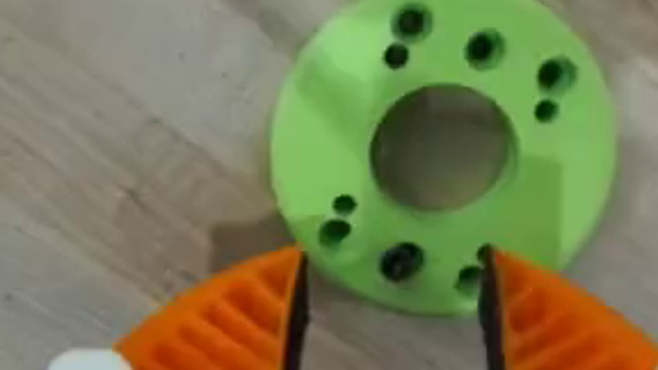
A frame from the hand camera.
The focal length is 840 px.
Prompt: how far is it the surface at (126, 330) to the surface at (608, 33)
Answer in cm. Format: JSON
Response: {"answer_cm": 16.1}

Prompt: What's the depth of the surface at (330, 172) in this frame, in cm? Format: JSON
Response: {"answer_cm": 21.7}

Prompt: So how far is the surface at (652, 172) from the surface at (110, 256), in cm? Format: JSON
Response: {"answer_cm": 15.6}

